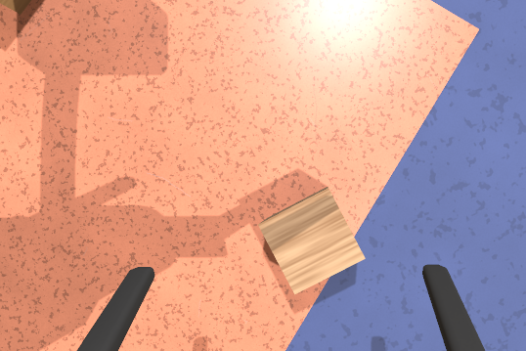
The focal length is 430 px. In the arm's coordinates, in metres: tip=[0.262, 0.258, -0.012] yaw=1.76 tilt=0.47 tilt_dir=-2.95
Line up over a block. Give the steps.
Block: at (311, 241)
Going straight down, the gripper lands at: (299, 240)
Offset right in the picture ≈ 0.005 m
Offset up in the picture ≈ -0.001 m
Picture right, in the arm's axes = (cos(yaw), sin(yaw)) = (cos(1.76), sin(1.76)) = (-0.188, 0.982)
Picture up, in the arm's axes = (-sin(yaw), cos(yaw)) = (-0.982, -0.188)
Move = offset right × picture right + offset up × picture up = 0.005 × (-0.188, 0.982) + (-0.001) × (-0.982, -0.188) = (0.000, 0.005) m
Target = tip + move = (0.262, 0.258) + (0.000, 0.005) = (0.262, 0.263) m
Distance to move = √(0.000² + 0.005²) = 0.005 m
Lined up before the move (within 0.02 m)? 0.005 < 0.02, so yes
